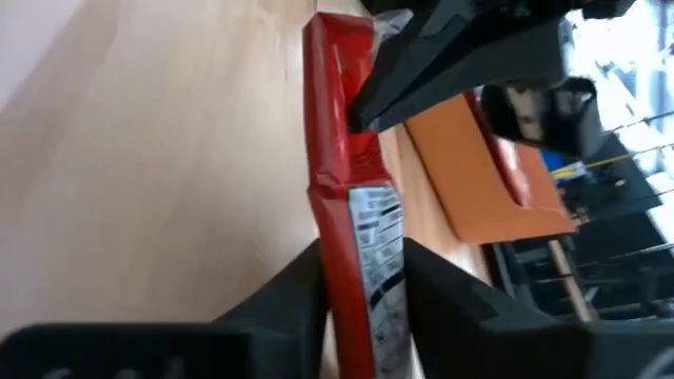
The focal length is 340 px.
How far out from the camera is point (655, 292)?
93.13 inches

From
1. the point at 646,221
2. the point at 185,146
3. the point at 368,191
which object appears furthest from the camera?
the point at 646,221

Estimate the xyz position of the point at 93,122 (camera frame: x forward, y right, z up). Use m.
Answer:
(0.118, -0.084, 0.024)

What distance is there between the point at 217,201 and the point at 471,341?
0.117 m

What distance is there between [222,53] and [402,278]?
166mm

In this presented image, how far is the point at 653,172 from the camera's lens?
99.45 inches

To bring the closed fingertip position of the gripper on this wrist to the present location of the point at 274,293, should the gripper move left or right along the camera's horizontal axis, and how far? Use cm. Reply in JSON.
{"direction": "left", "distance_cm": 2.3}

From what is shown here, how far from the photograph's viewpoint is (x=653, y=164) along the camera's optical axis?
8.480 ft

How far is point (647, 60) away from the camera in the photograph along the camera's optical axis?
9.876 ft

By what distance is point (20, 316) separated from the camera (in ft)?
0.282

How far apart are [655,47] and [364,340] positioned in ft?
13.845

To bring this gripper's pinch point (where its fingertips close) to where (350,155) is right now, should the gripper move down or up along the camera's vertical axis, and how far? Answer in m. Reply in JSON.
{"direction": "up", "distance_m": 0.028}

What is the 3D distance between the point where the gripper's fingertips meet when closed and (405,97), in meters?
0.053

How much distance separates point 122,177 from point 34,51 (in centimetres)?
4.9

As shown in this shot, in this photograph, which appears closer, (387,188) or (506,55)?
(387,188)

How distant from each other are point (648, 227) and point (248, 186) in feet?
10.443

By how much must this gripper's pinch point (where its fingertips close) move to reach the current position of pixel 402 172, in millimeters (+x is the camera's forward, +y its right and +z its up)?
(254, 62, 39)

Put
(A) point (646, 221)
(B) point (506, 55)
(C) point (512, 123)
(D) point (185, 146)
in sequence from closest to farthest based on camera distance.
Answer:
(B) point (506, 55) < (D) point (185, 146) < (C) point (512, 123) < (A) point (646, 221)

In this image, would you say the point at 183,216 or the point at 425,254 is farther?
the point at 183,216

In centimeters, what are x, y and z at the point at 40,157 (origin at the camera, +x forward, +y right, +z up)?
(10.2, -8.9, 1.0)

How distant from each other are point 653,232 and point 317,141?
3.220 meters

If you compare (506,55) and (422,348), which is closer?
(422,348)

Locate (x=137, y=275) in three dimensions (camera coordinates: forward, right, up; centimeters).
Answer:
(11.1, -6.5, -2.8)

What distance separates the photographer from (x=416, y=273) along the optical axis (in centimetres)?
9.0

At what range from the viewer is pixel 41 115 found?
0.106 metres

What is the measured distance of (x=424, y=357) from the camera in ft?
0.294

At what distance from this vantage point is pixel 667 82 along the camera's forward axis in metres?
2.915
